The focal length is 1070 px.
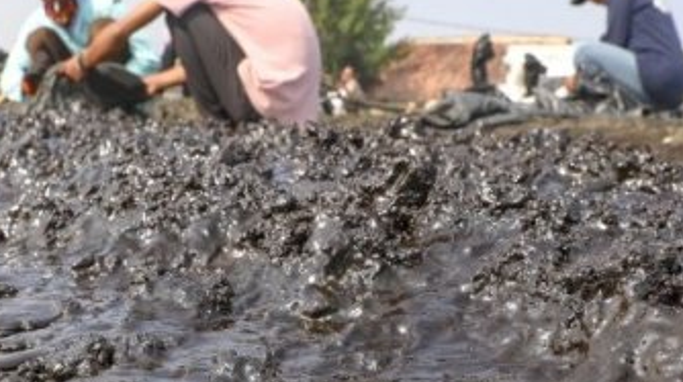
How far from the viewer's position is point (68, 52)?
725 cm

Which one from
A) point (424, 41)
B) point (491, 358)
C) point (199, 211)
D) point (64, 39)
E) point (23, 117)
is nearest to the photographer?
point (491, 358)

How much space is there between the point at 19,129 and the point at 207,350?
326 cm

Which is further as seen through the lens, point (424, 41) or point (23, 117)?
point (424, 41)

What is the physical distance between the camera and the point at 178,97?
1112cm

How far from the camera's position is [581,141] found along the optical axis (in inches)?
199

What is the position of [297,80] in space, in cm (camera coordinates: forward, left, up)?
(610, 25, 62)

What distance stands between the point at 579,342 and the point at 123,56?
16.5 feet

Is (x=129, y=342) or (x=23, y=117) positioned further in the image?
(x=23, y=117)

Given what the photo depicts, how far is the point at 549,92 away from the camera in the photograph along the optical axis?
347 inches

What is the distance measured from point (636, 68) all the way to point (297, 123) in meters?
3.25

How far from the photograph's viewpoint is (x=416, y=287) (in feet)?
10.5

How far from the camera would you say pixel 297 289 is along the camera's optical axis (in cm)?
325

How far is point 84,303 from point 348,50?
2730 centimetres

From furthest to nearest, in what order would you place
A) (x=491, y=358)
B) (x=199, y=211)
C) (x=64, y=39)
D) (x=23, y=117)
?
(x=64, y=39)
(x=23, y=117)
(x=199, y=211)
(x=491, y=358)

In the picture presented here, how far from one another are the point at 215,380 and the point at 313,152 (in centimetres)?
211

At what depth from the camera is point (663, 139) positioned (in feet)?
22.6

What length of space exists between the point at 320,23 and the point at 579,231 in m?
26.9

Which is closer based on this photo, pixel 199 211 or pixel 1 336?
pixel 1 336

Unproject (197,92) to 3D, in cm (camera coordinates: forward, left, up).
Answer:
(641, 85, 58)

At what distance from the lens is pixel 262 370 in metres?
2.54

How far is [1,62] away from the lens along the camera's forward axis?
12.7m

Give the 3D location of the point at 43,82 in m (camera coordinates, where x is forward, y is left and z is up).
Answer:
(6.84, 1.86, 0.67)
